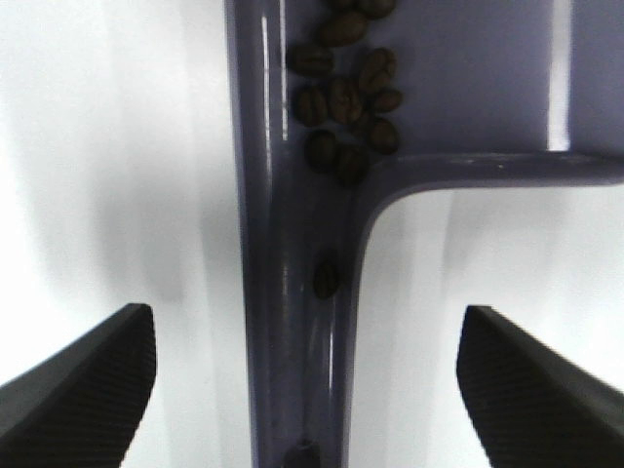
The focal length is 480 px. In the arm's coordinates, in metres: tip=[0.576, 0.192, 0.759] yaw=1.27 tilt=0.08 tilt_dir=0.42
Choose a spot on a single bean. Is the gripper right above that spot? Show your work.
Single bean: at (327, 278)
Going straight down, the gripper lands at: (299, 239)
Offset right in the picture ~ 0.010 m
Offset up in the picture ~ -0.014 m
Picture right, in the arm's axes = (cos(yaw), sin(yaw)) = (cos(1.27), sin(1.27)) = (0.296, 0.955)
Picture up, in the arm's axes = (-sin(yaw), cos(yaw)) = (-0.955, 0.296)
Move = offset right * picture right + offset up * picture up = 0.010 * (0.296, 0.955) + (-0.014) * (-0.955, 0.296) = (0.016, 0.005) m
New position = tip + move = (0.576, 0.192) + (0.016, 0.005) = (0.592, 0.197) m
Distance to move = sqrt(0.016**2 + 0.005**2) = 0.017 m
Lined up (within 0.02 m)? 0.017 < 0.02, so yes
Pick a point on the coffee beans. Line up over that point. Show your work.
Coffee beans: at (347, 93)
Going straight down, the gripper lands at: (299, 239)
Offset right in the picture ~ 0.014 m
Offset up in the picture ~ 0.052 m
Picture right, in the arm's axes = (cos(yaw), sin(yaw)) = (cos(1.27), sin(1.27)) = (0.296, 0.955)
Picture up, in the arm's axes = (-sin(yaw), cos(yaw)) = (-0.955, 0.296)
Move = offset right * picture right + offset up * picture up = 0.014 * (0.296, 0.955) + 0.052 * (-0.955, 0.296) = (-0.046, 0.029) m
New position = tip + move = (0.576, 0.192) + (-0.046, 0.029) = (0.530, 0.221) m
Distance to move = sqrt((-0.046)**2 + 0.029**2) = 0.054 m
Already lined up (within 0.02 m)? 0.054 >= 0.02, so no
